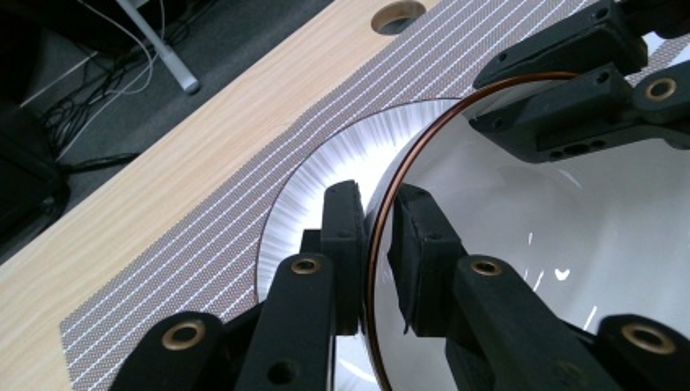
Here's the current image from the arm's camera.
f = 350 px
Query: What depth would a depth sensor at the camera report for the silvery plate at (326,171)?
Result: 8.7 inches
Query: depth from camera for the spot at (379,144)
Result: 8.8 inches
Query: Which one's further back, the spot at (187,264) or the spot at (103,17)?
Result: the spot at (103,17)
